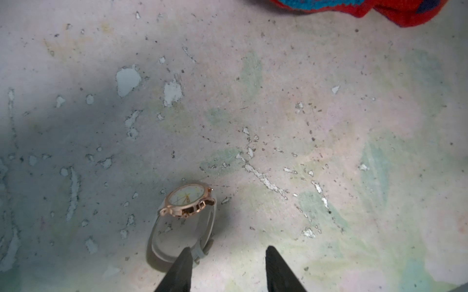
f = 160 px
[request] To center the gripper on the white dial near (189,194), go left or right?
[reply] left
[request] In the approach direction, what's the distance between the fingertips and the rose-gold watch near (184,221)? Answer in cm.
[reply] 3.0 centimeters
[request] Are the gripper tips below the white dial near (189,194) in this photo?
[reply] yes
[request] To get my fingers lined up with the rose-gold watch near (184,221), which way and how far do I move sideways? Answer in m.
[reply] left 0.035 meters
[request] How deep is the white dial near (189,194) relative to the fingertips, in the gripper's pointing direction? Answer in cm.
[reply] 3.1 centimeters
